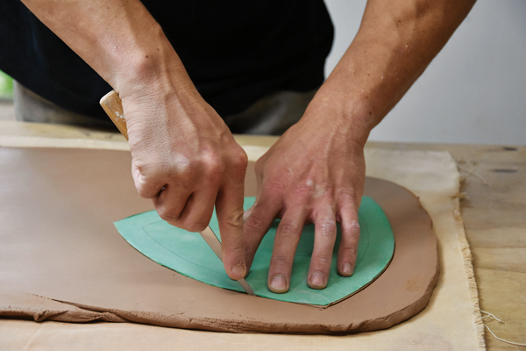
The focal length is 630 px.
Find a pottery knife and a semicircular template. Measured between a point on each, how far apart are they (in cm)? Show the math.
Pottery knife: pixel (121, 124), depth ≈ 53.7 cm
Semicircular template: pixel (212, 268), depth ≈ 61.7 cm
Offset across the image ≈ 15.1 cm
Depth offset = 61.7 - 53.7 = 8.0 cm
Distance = √(offset across the image² + depth offset²) = √(15.1² + 8.0²) = 17.1 cm
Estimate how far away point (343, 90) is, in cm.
70.1
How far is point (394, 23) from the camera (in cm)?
71.2
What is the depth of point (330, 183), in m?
0.652
